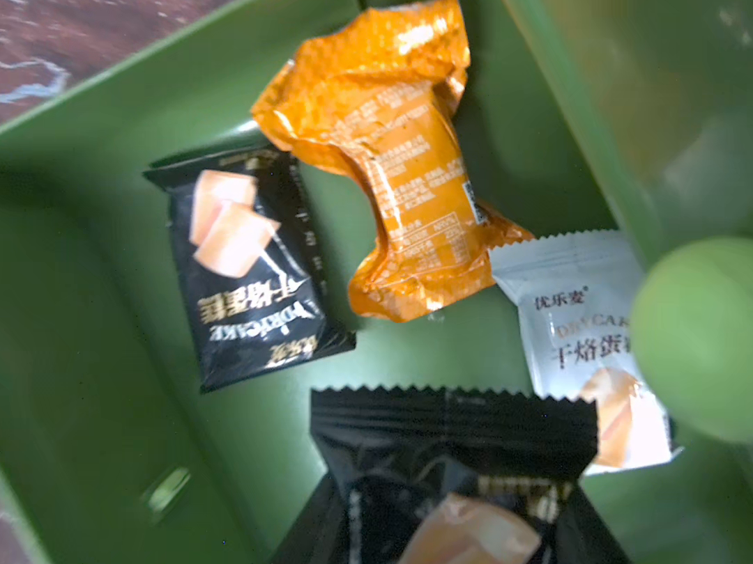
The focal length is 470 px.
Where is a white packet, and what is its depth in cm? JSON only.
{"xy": [570, 278], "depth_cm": 14.4}
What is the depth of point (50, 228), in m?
0.140
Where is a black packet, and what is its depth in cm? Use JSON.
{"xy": [259, 319], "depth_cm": 15.3}
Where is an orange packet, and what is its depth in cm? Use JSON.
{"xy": [356, 104], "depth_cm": 14.4}
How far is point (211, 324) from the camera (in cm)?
15.4
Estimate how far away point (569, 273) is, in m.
0.144
